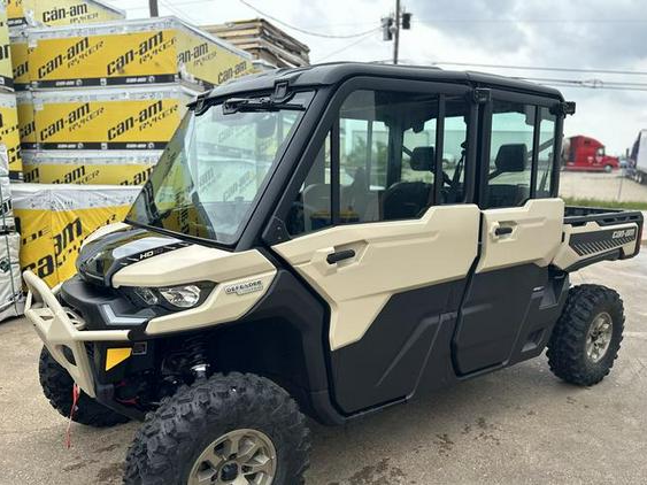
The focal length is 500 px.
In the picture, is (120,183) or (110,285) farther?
(120,183)

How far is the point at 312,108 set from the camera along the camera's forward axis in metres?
2.35

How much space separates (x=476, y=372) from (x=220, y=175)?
200 centimetres

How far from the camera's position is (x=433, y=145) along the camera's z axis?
2757 mm

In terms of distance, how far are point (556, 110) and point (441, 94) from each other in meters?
1.17

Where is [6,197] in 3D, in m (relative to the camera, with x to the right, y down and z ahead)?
(-3.40, -0.49, 5.56)

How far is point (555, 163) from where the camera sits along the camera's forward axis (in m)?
3.48

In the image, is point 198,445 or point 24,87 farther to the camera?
point 24,87

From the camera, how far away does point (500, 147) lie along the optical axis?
10.1 feet

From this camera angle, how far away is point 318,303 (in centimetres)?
243

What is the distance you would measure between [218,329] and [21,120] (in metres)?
6.49

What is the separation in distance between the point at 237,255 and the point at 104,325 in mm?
627

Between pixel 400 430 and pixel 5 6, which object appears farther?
pixel 5 6

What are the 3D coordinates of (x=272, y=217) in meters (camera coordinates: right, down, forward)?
(-0.22, -0.11, 2.26)

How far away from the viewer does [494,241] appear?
3.01 metres

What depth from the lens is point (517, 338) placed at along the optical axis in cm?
338

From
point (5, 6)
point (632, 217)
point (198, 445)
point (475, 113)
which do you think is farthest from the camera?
point (5, 6)

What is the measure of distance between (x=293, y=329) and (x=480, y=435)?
1.67m

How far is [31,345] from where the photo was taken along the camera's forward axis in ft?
16.1

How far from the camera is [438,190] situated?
9.16 ft

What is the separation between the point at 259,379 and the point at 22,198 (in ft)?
15.9

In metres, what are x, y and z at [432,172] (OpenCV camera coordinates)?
(0.61, -0.39, 2.77)

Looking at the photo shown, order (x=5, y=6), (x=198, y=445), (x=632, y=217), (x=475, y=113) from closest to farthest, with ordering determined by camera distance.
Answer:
(x=198, y=445), (x=475, y=113), (x=632, y=217), (x=5, y=6)
